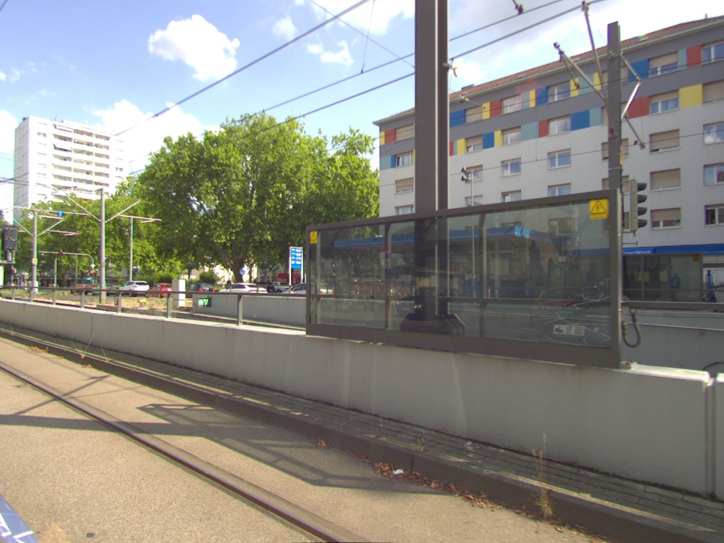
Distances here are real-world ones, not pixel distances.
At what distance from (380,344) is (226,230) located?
38.3 m

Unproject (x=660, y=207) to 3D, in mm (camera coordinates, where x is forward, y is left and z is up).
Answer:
(34168, -21969, 4612)

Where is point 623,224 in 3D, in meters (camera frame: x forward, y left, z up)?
(3.03, -1.71, 0.30)

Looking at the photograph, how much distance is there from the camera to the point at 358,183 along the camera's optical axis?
60.9m

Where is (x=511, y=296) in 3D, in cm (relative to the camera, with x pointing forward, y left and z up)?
(360, -117, -19)

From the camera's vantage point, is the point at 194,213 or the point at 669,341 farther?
the point at 194,213

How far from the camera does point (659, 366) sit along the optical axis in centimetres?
964

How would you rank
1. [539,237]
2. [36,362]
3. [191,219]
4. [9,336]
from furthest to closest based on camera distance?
1. [191,219]
2. [9,336]
3. [36,362]
4. [539,237]

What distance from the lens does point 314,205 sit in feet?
184

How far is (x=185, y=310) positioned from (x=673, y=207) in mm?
34317

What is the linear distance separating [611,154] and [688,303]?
8.56 meters

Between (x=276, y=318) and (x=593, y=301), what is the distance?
15243mm

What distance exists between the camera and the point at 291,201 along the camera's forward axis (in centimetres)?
6203

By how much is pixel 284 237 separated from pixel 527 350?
49.6 m

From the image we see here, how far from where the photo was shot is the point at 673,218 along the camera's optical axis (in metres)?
33.9

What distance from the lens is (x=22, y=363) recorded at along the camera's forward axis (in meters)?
7.98

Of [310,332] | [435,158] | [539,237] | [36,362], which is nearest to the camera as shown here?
[539,237]

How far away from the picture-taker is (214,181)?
150 ft

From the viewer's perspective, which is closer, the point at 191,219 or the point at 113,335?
the point at 113,335

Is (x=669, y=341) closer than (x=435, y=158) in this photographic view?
No

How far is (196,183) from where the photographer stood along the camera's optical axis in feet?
157

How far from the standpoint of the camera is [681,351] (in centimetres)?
948

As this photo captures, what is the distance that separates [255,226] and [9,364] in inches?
1789
